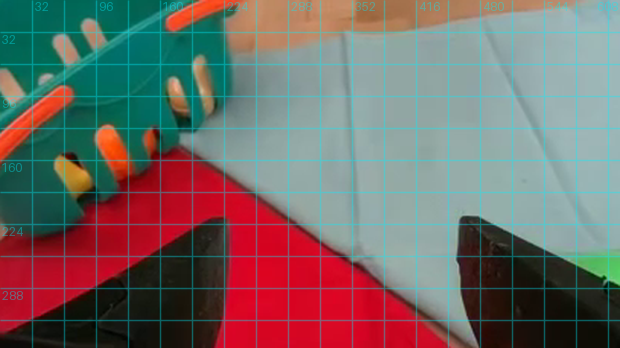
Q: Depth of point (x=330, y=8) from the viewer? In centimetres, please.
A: 46.5 centimeters
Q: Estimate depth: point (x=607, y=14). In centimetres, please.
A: 37.3 centimeters
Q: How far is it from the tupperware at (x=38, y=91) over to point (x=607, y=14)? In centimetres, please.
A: 39.3 centimeters
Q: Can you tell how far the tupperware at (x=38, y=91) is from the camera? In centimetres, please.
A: 23.9 centimeters
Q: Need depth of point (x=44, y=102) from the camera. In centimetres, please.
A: 24.0 centimeters
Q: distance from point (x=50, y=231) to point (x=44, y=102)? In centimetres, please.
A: 9.1 centimeters
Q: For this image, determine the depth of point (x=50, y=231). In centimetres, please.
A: 29.2 centimeters
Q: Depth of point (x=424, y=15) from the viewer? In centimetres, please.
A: 42.6 centimeters
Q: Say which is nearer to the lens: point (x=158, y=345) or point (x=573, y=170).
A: point (x=158, y=345)
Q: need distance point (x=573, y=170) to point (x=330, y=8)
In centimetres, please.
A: 27.8 centimeters
